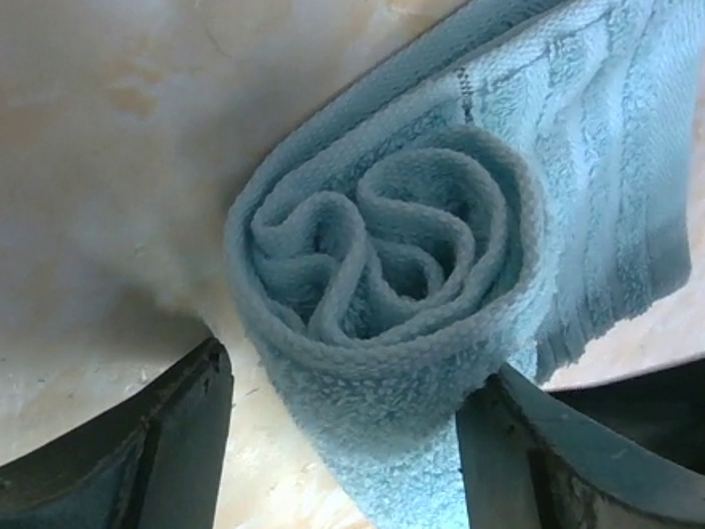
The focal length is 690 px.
Seen from the camera, which is farther off, the spot at [288, 171] or the spot at [451, 528]?
spot at [451, 528]
Please determine how far apart the spot at [632, 45] and the spot at [262, 210] are. Give it in centimeters. A rough figure will do.
10
What's the depth to the spot at [262, 210]? Give it in centimeters. A rough figure will do.
12
So how far away from us is the spot at [605, 58] in this picture? Give it in centimeters. A rough figure will do.
16
depth check: the spot at [632, 45] beyond the spot at [349, 309]? Yes or no?
yes
How far does the camera sit from the spot at [262, 10]? Give it in centimeters. A rough figure will do.
11
The spot at [288, 171] and the spot at [451, 528]: distance? Give it in centimeters. A rough figure will do.
10
Using depth, how far is the spot at [605, 58] from the spot at [262, 10]? Give it in centimeters. A rough figure will do.
9
